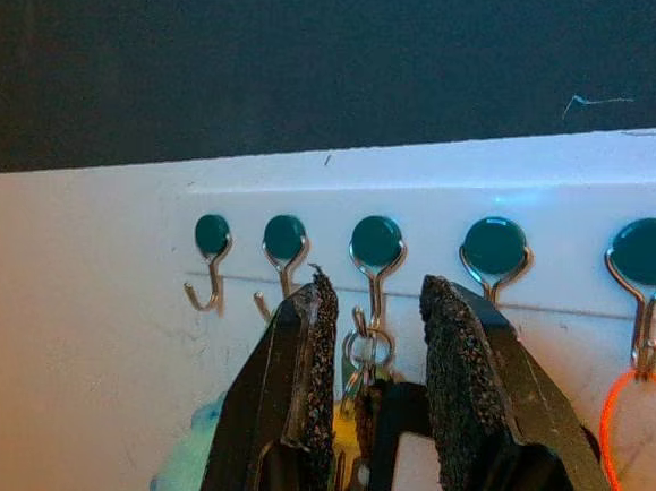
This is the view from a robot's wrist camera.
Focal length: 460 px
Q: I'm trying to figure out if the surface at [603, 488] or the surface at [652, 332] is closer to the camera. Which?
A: The surface at [603, 488], it seems.
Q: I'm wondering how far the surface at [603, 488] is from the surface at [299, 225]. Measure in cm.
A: It comes to 13.6 centimetres.
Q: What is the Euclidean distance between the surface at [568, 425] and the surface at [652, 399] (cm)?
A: Roughly 7.6 centimetres in a straight line.
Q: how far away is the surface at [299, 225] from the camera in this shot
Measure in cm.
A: 18.2 centimetres.
